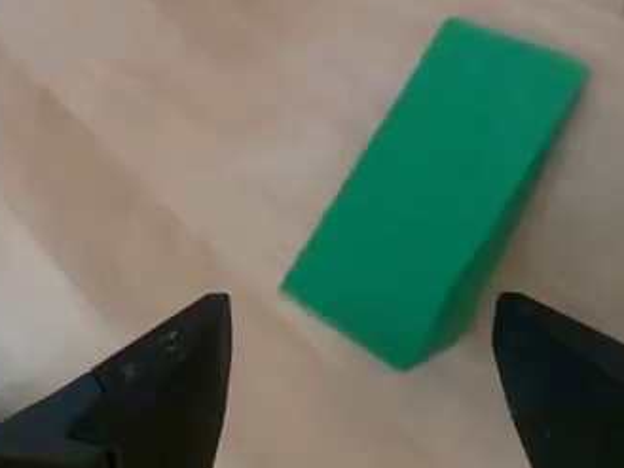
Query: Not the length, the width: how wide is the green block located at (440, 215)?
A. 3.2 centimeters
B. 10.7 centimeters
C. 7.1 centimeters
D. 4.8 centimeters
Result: A. 3.2 centimeters
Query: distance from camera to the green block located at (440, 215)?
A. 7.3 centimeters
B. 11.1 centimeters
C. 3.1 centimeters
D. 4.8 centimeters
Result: B. 11.1 centimeters
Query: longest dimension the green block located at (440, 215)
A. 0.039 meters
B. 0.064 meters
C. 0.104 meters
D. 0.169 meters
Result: B. 0.064 meters
